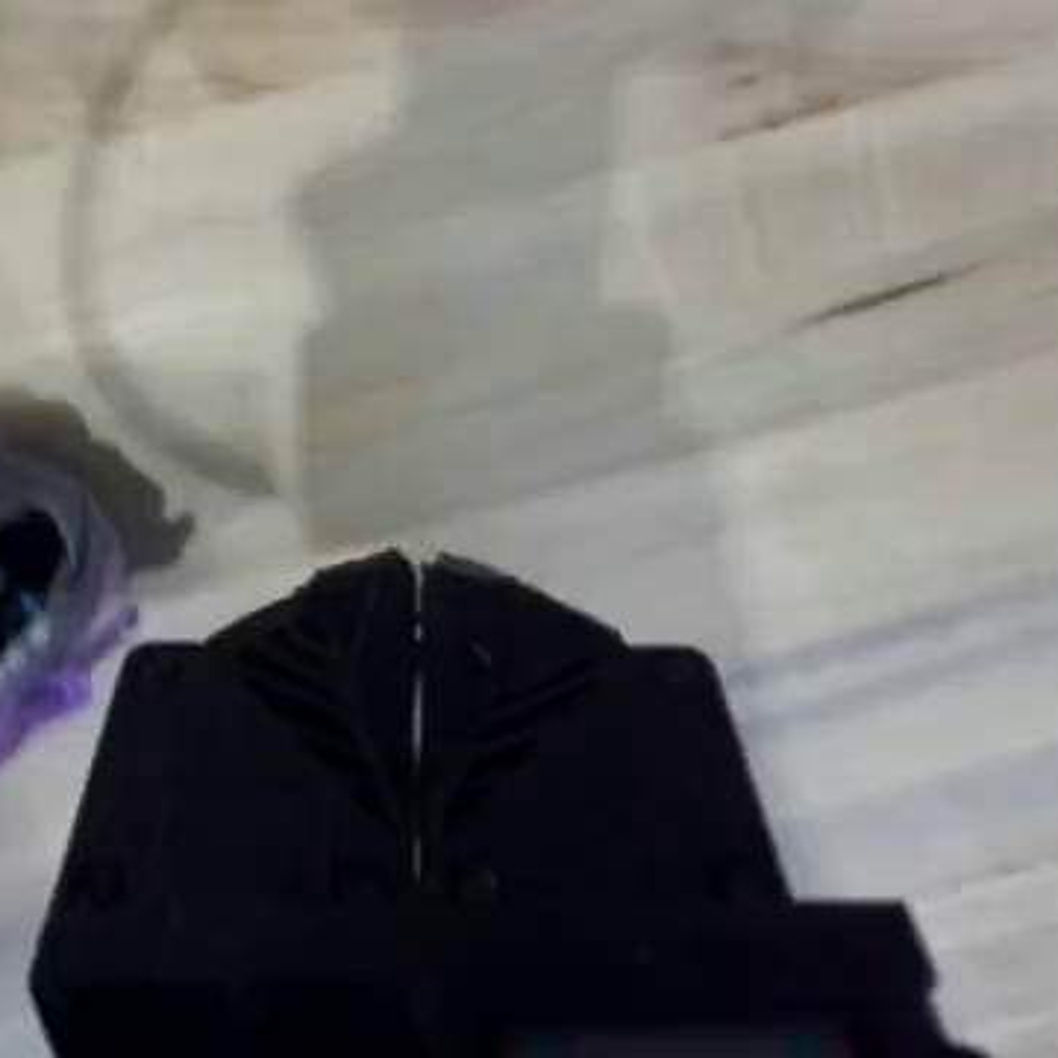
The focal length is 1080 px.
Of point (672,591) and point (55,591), point (672,591) is lower.
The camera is 320 millimetres above the tabletop.
